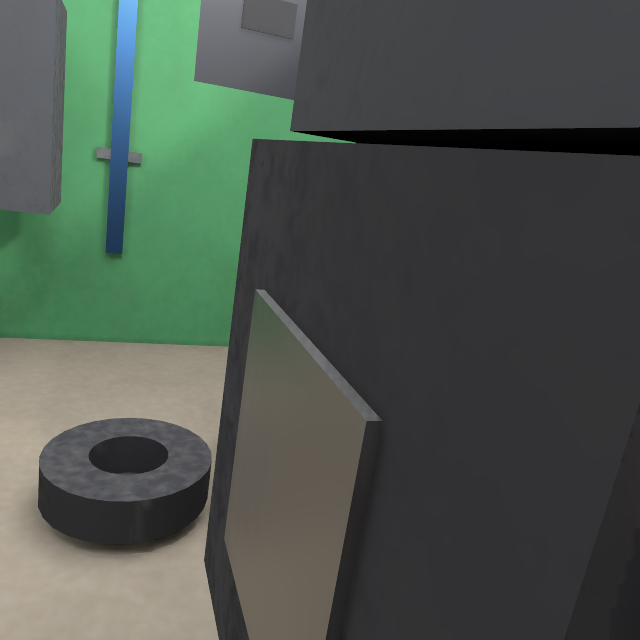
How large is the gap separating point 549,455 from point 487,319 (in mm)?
62

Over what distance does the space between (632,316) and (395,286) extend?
157 mm

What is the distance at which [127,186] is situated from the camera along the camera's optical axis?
356.6 centimetres

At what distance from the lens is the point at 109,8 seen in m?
3.26

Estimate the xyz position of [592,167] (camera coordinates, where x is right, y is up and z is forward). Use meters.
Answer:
(0.090, 0.051, 0.191)

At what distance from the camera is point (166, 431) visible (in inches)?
91.51

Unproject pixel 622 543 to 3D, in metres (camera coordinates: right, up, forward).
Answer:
(0.098, -0.072, 0.186)

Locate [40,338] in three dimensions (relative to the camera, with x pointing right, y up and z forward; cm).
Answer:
(-178.1, -11.8, 367.1)

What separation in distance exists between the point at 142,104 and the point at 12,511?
95.68 inches

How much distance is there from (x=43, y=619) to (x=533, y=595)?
1803 millimetres

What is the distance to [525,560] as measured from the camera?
21.0cm

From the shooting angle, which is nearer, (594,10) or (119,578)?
(594,10)

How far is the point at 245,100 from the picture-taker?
363.2 cm

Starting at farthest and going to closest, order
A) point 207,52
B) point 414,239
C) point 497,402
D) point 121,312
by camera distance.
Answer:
point 121,312 > point 207,52 > point 414,239 > point 497,402

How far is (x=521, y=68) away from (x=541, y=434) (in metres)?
0.15

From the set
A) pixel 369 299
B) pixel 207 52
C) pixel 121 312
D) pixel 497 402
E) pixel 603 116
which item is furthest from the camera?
pixel 121 312

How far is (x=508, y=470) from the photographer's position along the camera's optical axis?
0.728ft

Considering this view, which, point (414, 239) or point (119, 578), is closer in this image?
point (414, 239)

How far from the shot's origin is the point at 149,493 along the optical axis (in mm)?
1903

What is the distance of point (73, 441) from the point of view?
7.034 ft

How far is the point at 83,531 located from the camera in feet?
6.11

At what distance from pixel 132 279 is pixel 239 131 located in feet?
3.86

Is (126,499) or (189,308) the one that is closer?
(126,499)
